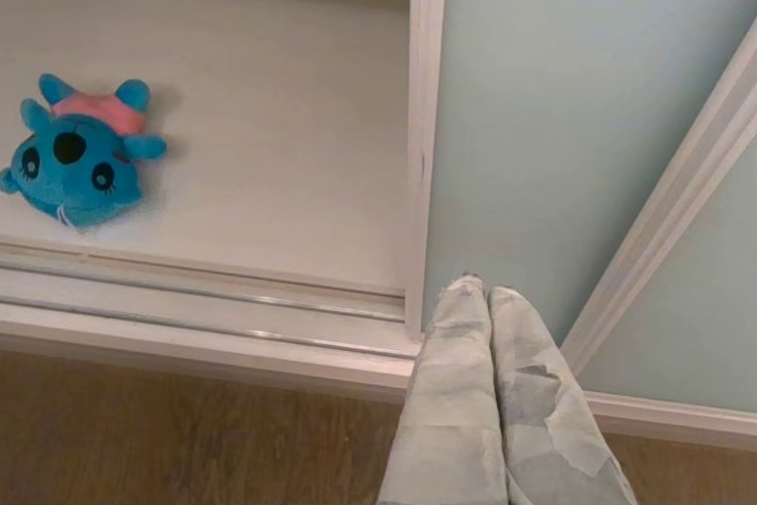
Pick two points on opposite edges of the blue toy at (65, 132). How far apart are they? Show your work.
Actual size ≈ 13.9 cm
Opposite edges: (21, 110), (137, 170)
Size in pixels = √((137 - 21)² + (170 - 110)²) = 131 px
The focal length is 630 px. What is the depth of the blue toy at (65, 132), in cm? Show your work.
Distance from the camera = focal length × actual size / size in pixels = 630 × 13.9 / 131 = 66.8 cm
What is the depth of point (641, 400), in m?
0.63
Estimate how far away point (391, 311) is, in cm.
67.1
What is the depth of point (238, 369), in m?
0.69
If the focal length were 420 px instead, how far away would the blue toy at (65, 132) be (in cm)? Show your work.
Distance from the camera = focal length × actual size / size in pixels = 420 × 13.9 / 131 = 44.6 cm
